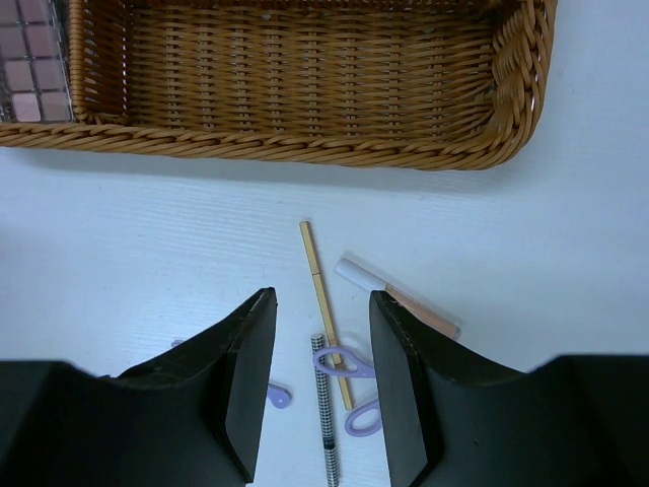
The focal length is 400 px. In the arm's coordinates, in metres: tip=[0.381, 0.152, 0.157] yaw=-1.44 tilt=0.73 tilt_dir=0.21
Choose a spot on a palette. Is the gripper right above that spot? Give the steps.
Palette: pixel (34, 88)
Where the gripper would land: (339, 243)
Gap right in the image: about -0.208 m
Gap up in the image: about 0.112 m
Image right, in the arm's axes = (cos(yaw), sin(yaw)) = (cos(-1.44), sin(-1.44)) = (0.130, -0.991)
Image up, in the arm's axes = (-sin(yaw), cos(yaw)) = (0.991, 0.130)
Move = gap right * image right + gap up * image up = -0.208 * (0.130, -0.991) + 0.112 * (0.991, 0.130) = (0.084, 0.221) m
Target = tip + move = (0.381, 0.152) + (0.084, 0.221) = (0.465, 0.373) m
Distance to move = sqrt(0.084^2 + 0.221^2) = 0.236 m
Lined up (within 0.02 m)? 0.236 >= 0.02, so no
